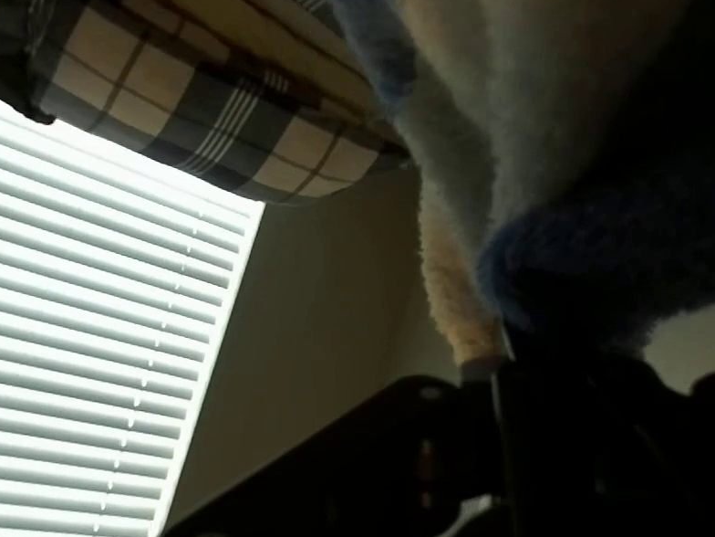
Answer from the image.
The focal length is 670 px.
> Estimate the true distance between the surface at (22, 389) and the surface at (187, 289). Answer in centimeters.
Around 35.0 cm.
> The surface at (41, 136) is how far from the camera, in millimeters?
Approximately 1317 mm.
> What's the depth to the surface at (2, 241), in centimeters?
The surface at (2, 241) sits about 128.4 cm away.
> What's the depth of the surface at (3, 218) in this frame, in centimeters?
Roughly 128.6 cm.
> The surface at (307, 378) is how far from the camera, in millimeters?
1645 mm.
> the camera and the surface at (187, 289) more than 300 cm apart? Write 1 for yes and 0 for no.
0
